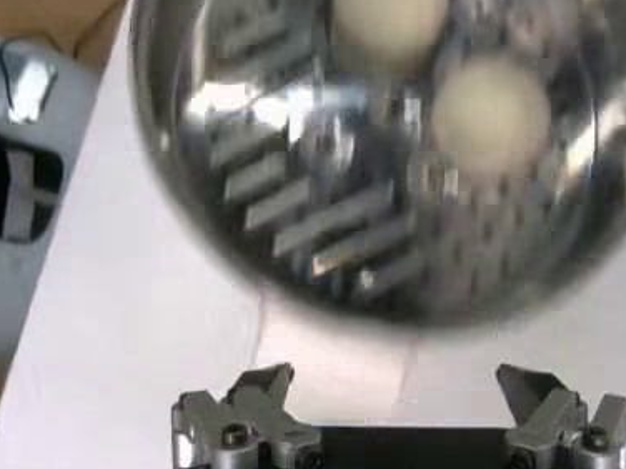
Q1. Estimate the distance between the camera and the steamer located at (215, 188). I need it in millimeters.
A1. 349 mm

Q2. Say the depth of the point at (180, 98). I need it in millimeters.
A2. 355 mm

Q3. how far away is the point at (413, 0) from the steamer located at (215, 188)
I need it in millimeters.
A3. 167 mm

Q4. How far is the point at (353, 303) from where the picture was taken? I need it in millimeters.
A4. 327 mm

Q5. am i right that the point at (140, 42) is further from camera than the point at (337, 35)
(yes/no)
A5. no

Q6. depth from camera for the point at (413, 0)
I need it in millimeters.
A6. 329 mm

